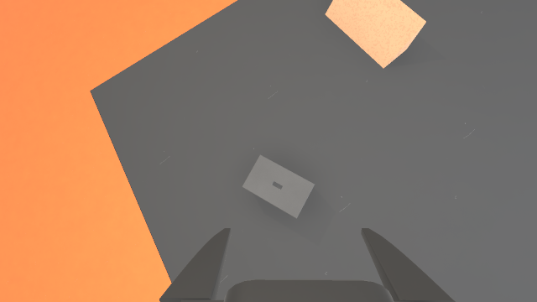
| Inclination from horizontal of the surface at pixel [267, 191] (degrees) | 0 deg |
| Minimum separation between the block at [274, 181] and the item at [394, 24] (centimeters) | 17.9 cm |
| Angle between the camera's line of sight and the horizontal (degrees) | 77 deg |
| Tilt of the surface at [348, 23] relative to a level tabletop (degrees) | 53 deg |
